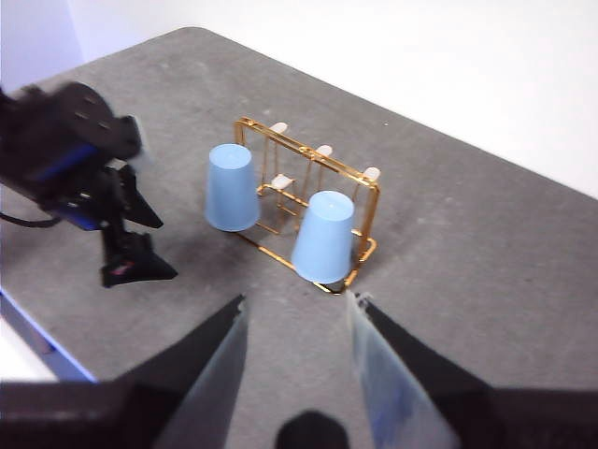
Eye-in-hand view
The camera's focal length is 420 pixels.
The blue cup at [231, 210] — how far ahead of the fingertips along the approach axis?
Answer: Along where the gripper points, the separation between its tips and the blue cup at [231, 210] is 417 mm.
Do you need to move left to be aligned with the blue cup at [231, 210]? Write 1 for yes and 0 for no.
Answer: 1
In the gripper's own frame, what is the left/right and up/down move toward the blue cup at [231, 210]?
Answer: In the gripper's frame, pointing the fingers straight at the blue cup at [231, 210] calls for a shift of 100 mm to the left and 117 mm down.
